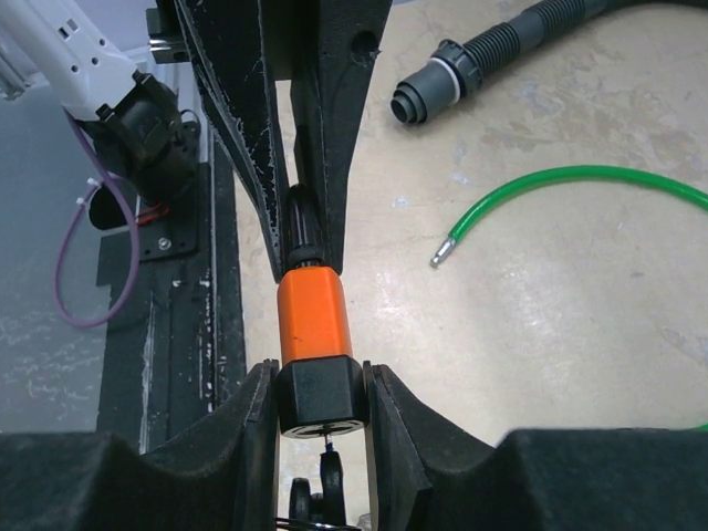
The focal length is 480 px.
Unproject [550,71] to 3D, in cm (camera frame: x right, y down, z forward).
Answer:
(23.4, -23.2, 58.4)

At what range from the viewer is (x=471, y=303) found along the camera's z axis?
1.485 ft

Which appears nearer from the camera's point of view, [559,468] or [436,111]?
[559,468]

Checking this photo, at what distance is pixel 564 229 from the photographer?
47.8cm

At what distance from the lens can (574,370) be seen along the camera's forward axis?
41.2 centimetres

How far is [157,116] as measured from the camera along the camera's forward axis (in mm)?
456

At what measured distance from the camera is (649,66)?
0.567m

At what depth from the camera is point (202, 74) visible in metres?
0.131

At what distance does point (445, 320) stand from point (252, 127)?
0.347 m

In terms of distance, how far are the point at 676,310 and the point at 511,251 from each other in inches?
5.74

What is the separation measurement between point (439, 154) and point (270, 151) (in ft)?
1.425

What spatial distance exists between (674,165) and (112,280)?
0.599 meters

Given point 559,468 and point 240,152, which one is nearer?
point 559,468

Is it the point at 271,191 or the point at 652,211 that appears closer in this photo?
the point at 271,191

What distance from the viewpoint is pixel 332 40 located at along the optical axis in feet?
0.414

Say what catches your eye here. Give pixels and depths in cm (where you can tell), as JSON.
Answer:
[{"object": "black key", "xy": [331, 481], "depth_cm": 12.2}, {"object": "green cable", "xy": [632, 175]}]

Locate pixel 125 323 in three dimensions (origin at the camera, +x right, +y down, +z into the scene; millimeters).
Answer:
(-235, 59, 480)

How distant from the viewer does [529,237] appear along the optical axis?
0.479 meters
